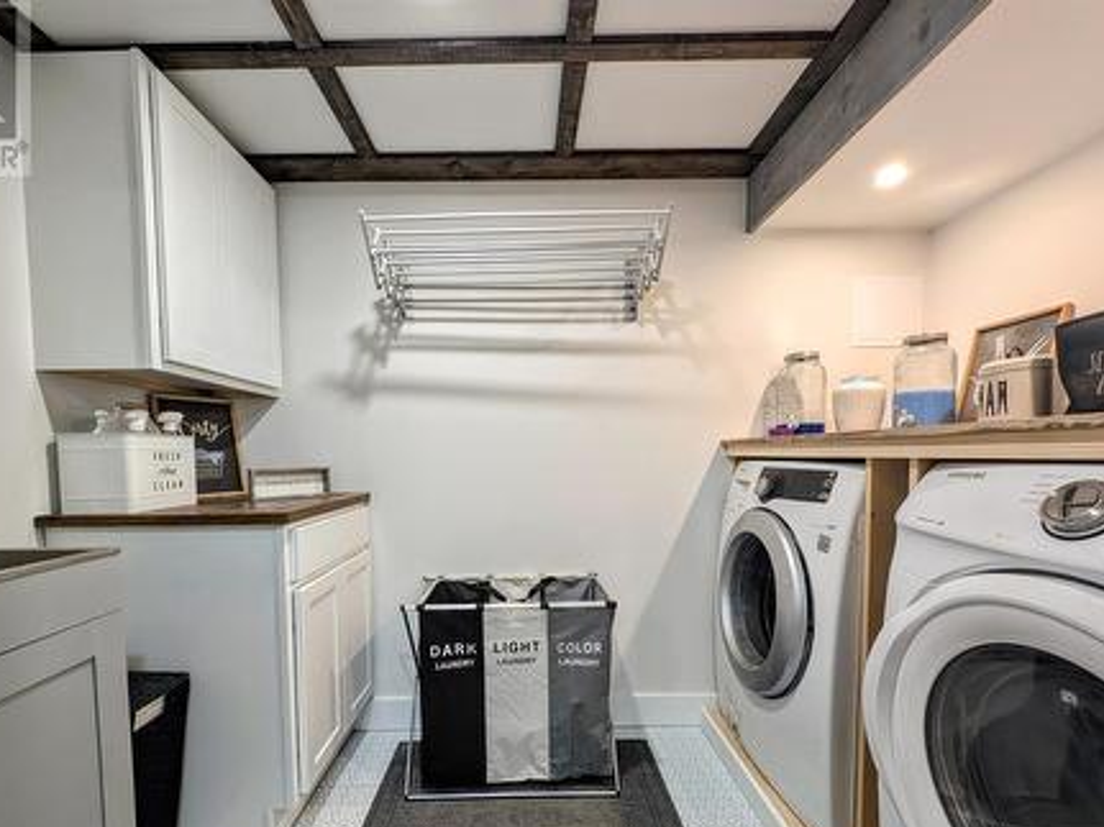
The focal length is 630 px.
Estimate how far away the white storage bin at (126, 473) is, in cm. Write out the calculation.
Opposite edges: (57, 474), (196, 471)
Physical span ≈ 36.3 cm
Span in pixels = sqrt((196 - 57)^2 + (474 - 471)^2) = 139 px
Distance from the camera = focal length * physical span / span in pixels = 630 * 36.3 / 139 = 164.5 cm
